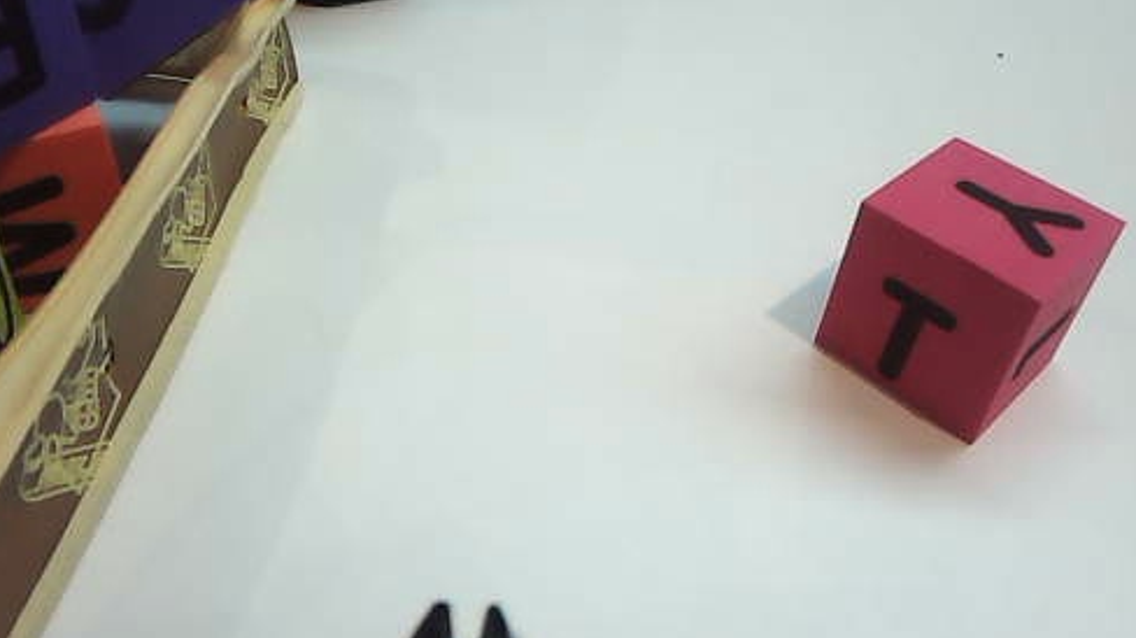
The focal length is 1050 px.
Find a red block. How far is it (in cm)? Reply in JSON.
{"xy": [47, 187], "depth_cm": 26.0}
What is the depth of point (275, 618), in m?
0.219
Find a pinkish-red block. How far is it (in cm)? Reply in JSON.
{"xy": [969, 268], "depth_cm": 25.6}
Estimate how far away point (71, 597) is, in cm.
21.9
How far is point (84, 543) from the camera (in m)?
0.228
